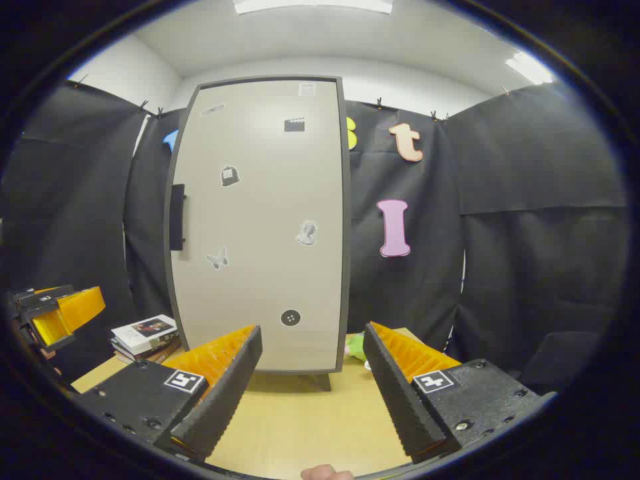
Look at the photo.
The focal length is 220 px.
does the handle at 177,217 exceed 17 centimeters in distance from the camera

Yep.

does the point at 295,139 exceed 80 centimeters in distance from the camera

Nope.

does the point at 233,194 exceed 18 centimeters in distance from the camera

Yep.

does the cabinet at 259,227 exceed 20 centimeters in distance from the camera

Yep.

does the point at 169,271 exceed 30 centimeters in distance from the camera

Yep.

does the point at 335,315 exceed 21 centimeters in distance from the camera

Yep.

